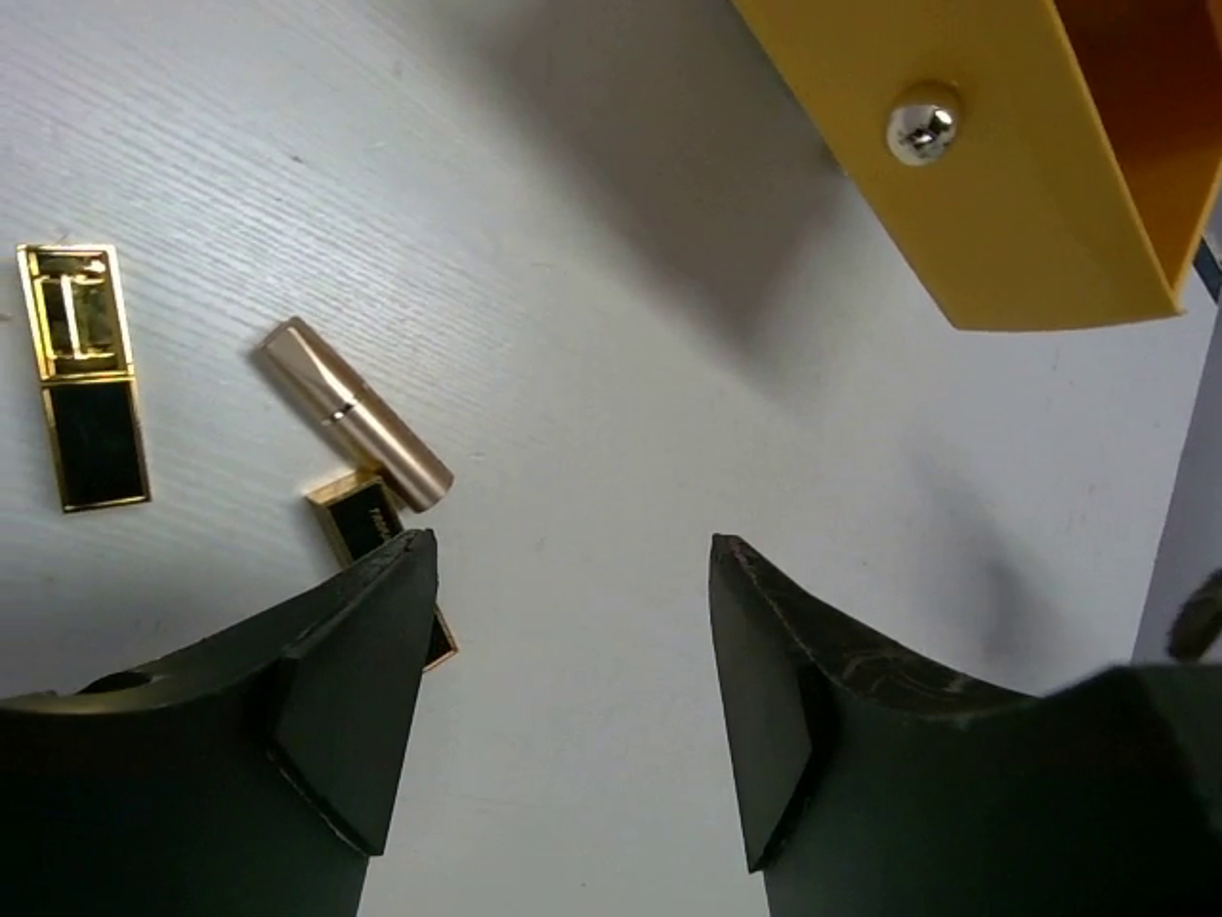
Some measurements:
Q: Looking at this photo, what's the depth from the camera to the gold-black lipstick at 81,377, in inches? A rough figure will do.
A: About 8 in.
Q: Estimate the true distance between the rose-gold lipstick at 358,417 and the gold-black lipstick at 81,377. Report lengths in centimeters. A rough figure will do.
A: About 8 cm.
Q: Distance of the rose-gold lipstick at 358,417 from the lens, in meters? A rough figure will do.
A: About 0.25 m.
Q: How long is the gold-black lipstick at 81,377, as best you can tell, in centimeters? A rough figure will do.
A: About 7 cm.
